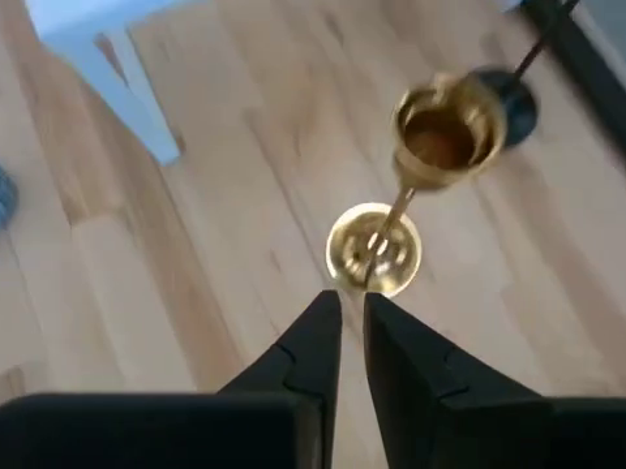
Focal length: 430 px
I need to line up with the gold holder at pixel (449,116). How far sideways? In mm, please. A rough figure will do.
Right: 31 mm.
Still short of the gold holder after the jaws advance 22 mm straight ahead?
Yes.
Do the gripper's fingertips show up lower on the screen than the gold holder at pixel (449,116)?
Yes.
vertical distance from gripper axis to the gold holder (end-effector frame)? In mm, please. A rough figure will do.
Up: 45 mm.
